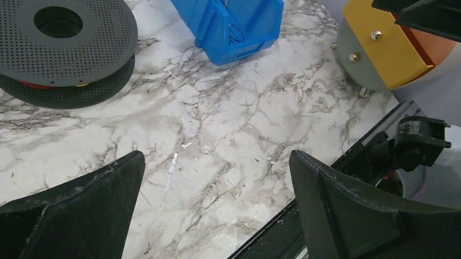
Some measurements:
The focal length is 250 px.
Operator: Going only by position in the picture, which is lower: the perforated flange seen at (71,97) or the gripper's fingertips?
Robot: the gripper's fingertips
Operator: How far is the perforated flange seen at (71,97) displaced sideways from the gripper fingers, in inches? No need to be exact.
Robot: left: 9
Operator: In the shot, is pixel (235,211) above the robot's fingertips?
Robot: no
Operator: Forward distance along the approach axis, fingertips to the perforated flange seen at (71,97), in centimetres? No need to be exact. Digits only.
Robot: 18
